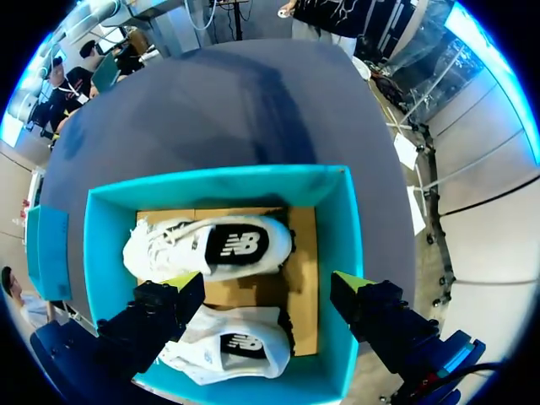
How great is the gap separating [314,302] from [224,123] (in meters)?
0.395

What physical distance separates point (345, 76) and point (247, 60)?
12.04 inches

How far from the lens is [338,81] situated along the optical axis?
15.47 inches

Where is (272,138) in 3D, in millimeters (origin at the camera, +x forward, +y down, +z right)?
(341, -136, 7)

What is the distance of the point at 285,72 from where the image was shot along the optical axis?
0.397 metres

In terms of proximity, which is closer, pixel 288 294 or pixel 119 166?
pixel 288 294

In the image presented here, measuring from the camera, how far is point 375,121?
14.13 inches

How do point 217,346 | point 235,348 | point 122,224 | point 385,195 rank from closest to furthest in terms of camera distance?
point 217,346 < point 235,348 < point 122,224 < point 385,195

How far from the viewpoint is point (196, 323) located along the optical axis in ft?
0.626

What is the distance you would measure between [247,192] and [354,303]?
0.185 metres

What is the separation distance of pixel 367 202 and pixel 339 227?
6.33 inches

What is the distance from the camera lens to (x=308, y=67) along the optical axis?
0.405m

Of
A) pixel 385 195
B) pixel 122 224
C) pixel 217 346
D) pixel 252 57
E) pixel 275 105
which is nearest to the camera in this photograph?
pixel 217 346

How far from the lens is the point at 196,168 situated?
328mm

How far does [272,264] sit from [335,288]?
0.316ft

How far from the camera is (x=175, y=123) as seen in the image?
0.357 m

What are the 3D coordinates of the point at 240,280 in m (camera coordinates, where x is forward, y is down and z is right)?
(0.278, 0.123, -0.047)

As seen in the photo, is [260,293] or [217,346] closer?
[217,346]

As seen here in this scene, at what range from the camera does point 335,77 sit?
39.7 cm

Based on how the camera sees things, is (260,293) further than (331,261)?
Yes

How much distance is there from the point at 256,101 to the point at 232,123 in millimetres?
84

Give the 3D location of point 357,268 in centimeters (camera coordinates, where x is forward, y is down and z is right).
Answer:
(15.1, 6.0, 8.6)

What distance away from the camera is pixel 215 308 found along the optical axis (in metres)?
0.265
